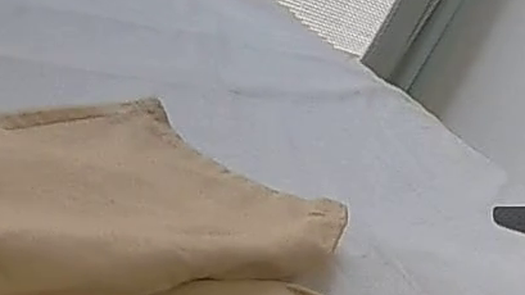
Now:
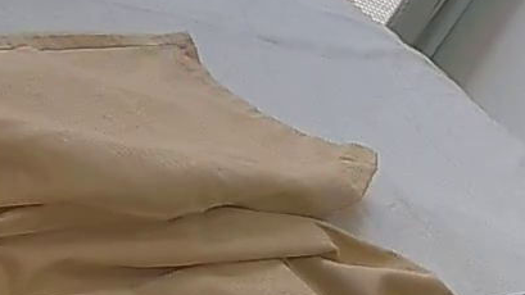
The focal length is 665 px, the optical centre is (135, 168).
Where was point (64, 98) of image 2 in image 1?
[33, 181]
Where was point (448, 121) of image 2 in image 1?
[424, 158]
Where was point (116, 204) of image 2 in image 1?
[81, 292]
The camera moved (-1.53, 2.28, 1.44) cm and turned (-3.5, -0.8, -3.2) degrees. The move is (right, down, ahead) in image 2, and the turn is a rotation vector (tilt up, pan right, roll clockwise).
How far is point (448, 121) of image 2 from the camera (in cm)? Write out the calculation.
Match in image 1: (424, 158)
Lens distortion: too large to triangulate
Estimated depth ≈ 96.4 cm
